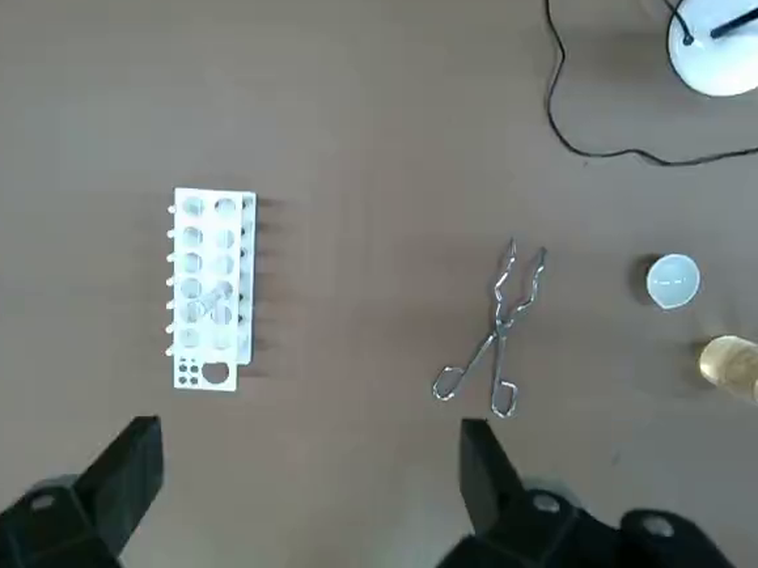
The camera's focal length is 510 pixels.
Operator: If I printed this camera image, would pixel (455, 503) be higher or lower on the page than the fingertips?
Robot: Lower
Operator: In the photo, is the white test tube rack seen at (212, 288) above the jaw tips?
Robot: Yes
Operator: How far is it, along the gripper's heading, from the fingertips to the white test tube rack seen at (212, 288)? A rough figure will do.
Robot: 39 cm
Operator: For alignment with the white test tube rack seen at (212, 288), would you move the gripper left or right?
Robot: Left
